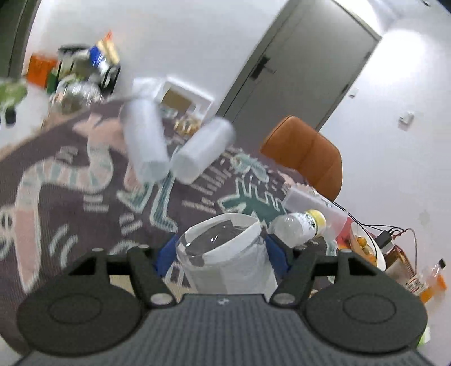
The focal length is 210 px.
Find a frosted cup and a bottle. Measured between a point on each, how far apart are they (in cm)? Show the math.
Frosted cup: at (209, 142), depth ≈ 38.1 cm
Bottle: at (295, 229), depth ≈ 33.9 cm
Difference across the image ≈ 21.5 cm
Depth difference = 38.1 - 33.9 = 4.2 cm
Total distance = √(difference across the image² + depth difference²) = √(21.5² + 4.2²) = 21.9 cm
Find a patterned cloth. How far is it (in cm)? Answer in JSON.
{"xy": [72, 196], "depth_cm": 22.0}
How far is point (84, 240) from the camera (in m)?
0.193
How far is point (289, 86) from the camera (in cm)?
161.4
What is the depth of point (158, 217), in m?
0.278
